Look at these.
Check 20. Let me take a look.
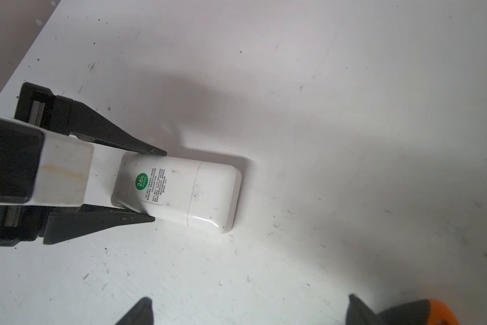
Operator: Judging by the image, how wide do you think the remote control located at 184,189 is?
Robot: 5 centimetres
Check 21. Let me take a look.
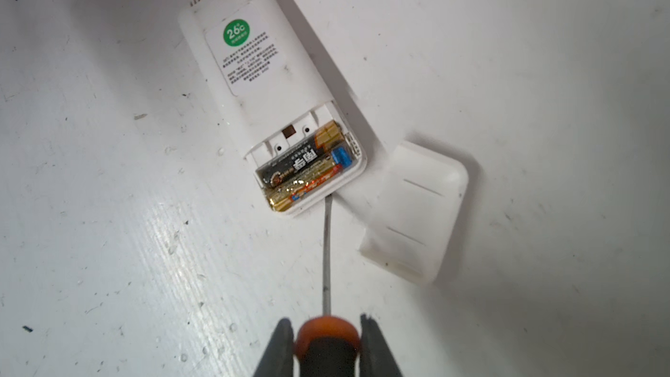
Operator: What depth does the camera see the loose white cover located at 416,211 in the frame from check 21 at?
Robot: 15 centimetres
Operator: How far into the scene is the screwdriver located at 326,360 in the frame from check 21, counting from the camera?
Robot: 7 centimetres
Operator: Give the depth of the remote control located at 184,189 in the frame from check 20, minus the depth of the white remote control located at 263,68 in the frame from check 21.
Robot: 4 centimetres
